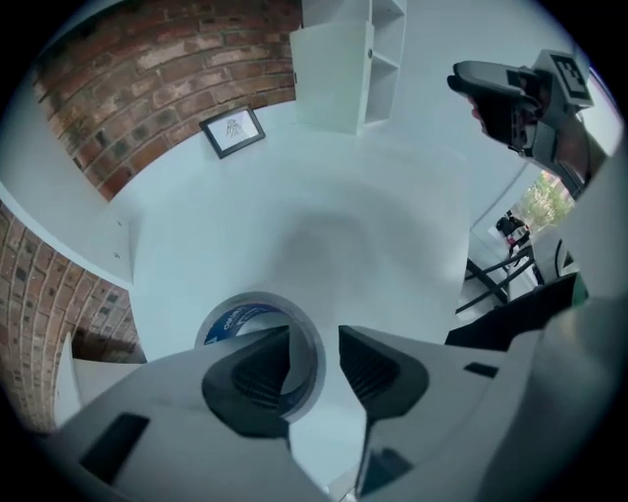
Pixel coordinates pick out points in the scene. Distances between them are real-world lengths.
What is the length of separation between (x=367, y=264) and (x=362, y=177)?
182mm

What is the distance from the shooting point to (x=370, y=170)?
0.916 ft

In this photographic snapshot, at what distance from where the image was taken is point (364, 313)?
15.6cm

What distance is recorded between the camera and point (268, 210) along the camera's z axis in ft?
0.741

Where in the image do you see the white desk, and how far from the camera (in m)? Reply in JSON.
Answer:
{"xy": [383, 216], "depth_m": 0.218}

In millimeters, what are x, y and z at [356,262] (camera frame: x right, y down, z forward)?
(55, 13, 184)

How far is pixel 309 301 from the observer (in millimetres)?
163

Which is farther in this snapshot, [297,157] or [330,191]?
[297,157]

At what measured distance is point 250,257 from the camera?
18.7 cm

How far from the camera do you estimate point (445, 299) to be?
15.8 cm

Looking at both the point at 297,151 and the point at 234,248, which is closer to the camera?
the point at 234,248

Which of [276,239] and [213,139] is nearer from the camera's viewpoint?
[276,239]

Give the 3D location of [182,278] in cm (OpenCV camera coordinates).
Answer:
(-18.9, 3.9, 17.1)

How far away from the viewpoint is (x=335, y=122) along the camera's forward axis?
1.227ft

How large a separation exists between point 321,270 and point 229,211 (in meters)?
0.185

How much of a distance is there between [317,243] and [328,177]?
0.148 m

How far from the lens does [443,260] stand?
0.599ft

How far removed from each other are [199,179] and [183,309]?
0.310 m
